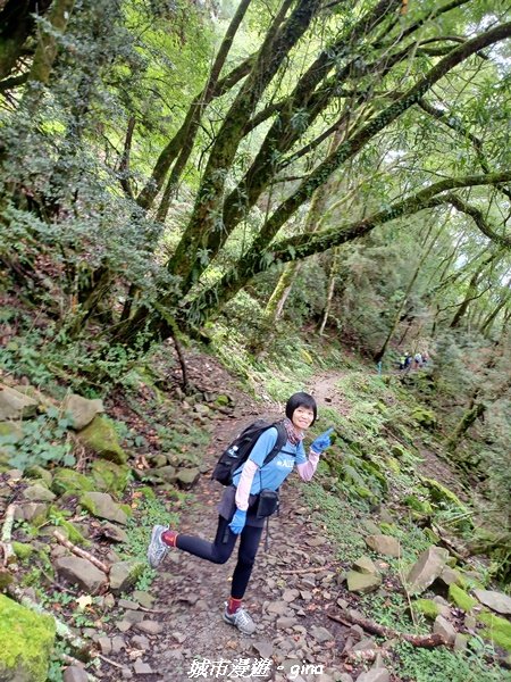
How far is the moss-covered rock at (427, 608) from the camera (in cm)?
420.7
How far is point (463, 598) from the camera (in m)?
4.64
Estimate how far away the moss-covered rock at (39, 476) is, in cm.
411.9
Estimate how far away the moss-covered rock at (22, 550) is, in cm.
321.3
